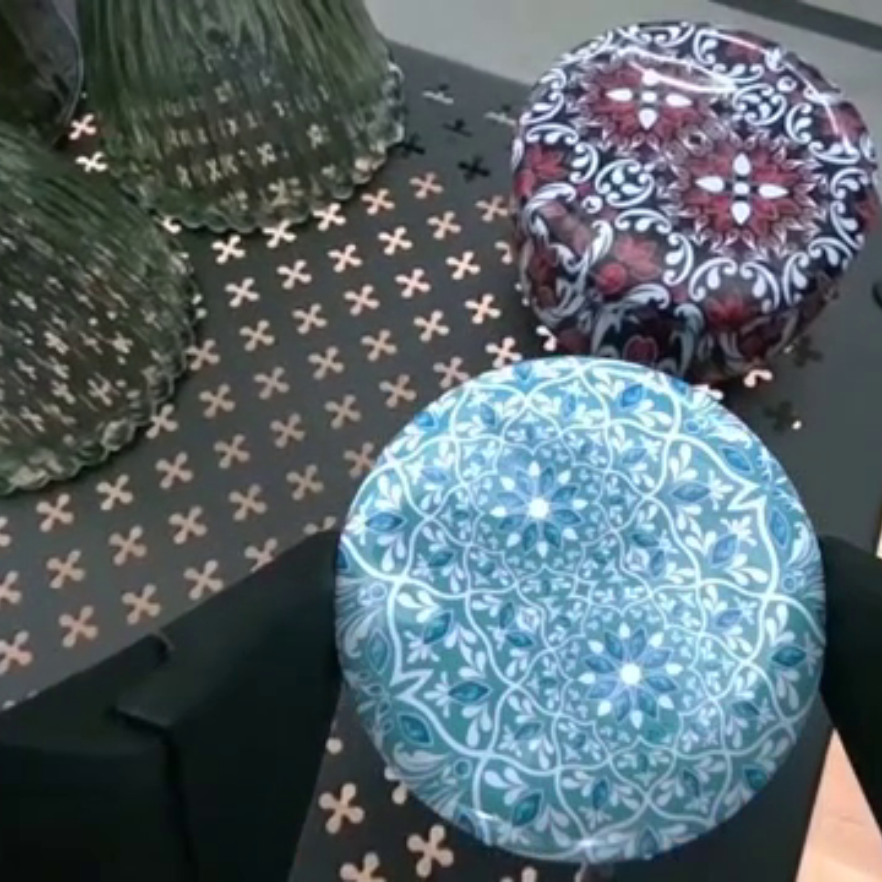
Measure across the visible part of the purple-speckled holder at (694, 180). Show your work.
Real size ≈ 5.9 cm
Opposite edges: (513, 159), (866, 241)
Apparent size = √((866 − 513)² + (241 − 159)²) = 362 px
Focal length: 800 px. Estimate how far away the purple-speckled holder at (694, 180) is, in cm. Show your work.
Depth = focal length × real size / apparent size = 800 × 5.9 / 362 = 13.0 cm
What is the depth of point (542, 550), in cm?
10.0
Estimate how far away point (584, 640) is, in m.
0.097
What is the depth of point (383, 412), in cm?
15.8
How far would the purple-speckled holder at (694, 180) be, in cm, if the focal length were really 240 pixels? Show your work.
Depth = focal length × real size / apparent size = 240 × 5.9 / 362 = 3.9 cm
